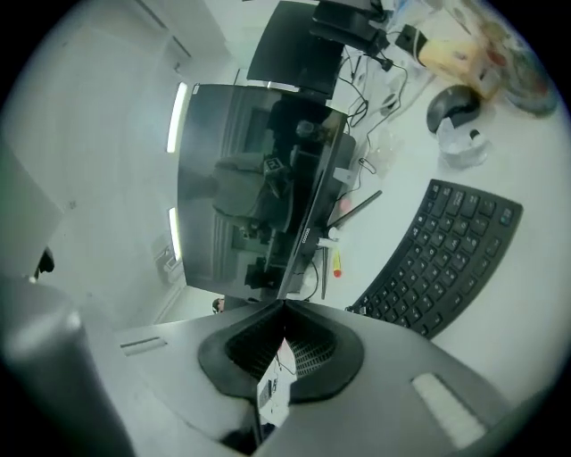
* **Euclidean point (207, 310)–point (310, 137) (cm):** 362.0
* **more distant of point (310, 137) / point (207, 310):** point (207, 310)
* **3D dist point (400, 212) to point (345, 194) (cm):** 20.1
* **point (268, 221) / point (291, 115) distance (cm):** 25.6
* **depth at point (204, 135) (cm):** 24.3
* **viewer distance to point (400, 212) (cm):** 18.8
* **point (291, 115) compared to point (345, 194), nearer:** point (291, 115)
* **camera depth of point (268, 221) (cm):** 34.3
